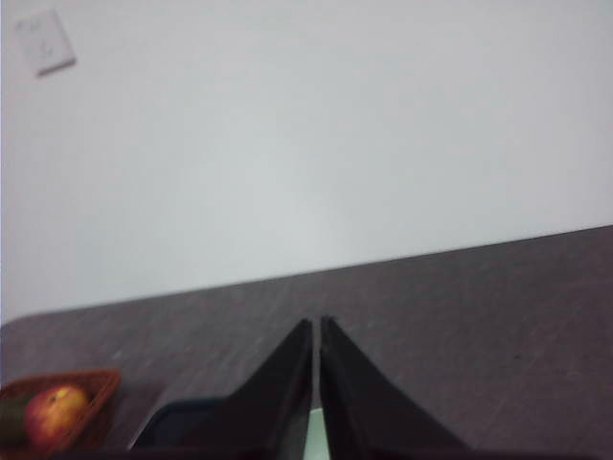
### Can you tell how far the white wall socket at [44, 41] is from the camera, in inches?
29.2 inches

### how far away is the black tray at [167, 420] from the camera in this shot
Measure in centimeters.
52.5 centimeters

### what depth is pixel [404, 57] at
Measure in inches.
25.5 inches

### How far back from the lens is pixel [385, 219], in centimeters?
74.1 centimeters

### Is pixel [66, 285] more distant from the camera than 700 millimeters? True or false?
True

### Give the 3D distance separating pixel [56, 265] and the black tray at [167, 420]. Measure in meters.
0.544 meters

